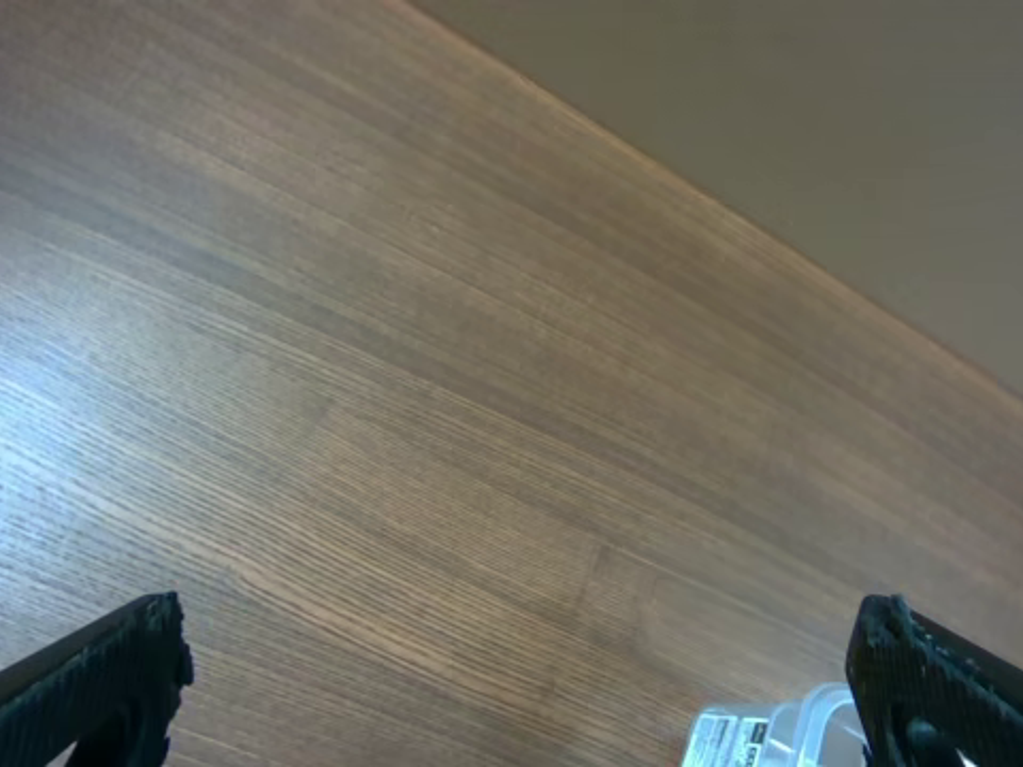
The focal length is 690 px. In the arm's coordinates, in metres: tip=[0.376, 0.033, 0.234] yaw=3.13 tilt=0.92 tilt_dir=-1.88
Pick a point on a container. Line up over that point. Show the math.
Container: at (802, 733)
Going straight down, the gripper lands at: (318, 664)
Offset right in the image: about 0.183 m
Offset up in the image: about -0.026 m
Image right, in the arm's axes = (cos(yaw), sin(yaw)) = (cos(3.13), sin(3.13)) = (-1.000, 0.012)
Image up, in the arm's axes = (-sin(yaw), cos(yaw)) = (-0.012, -1.000)
Move = offset right * image right + offset up * image up = 0.183 * (-1.000, 0.012) + (-0.026) * (-0.012, -1.000) = (-0.183, 0.028) m
Goal = tip + move = (0.376, 0.033) + (-0.183, 0.028) = (0.193, 0.061) m
Length of the move = sqrt((-0.183)^2 + 0.028^2) = 0.185 m
Lined up already (within 0.02 m)? 0.185 >= 0.02, so no
